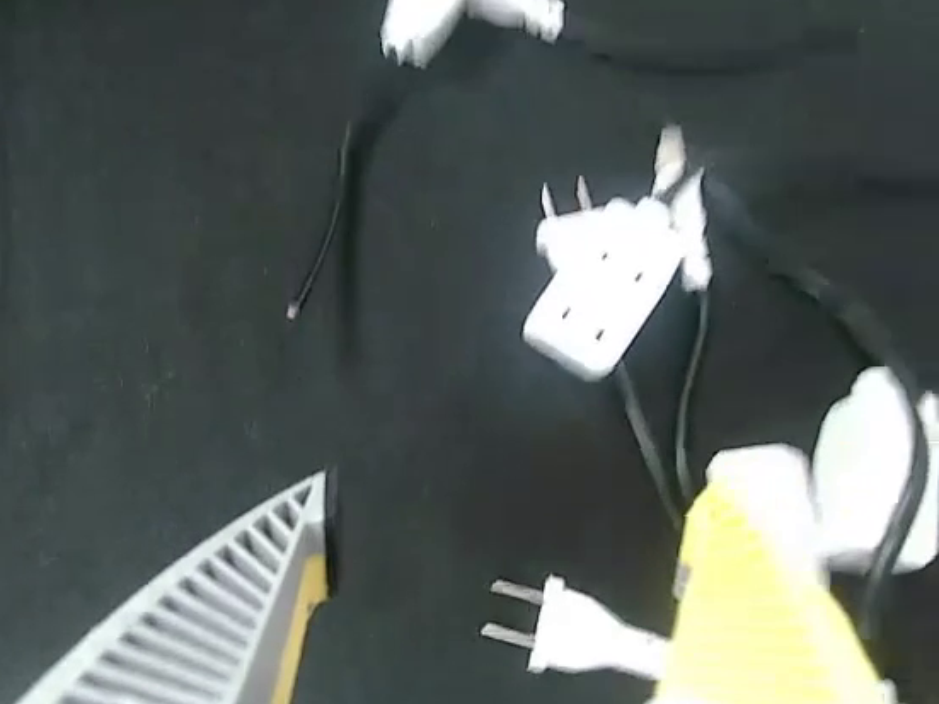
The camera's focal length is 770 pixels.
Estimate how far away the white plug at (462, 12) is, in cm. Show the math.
True size ~ 7.1 cm
Endpoints: (385, 12), (563, 12)
Size in pixels = 563 - 385 = 178 px
Distance from the camera = focal length * true size / size in pixels = 770 * 7.1 / 178 = 30.7 cm
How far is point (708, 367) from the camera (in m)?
0.255
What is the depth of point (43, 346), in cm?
26.3
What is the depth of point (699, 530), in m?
0.113
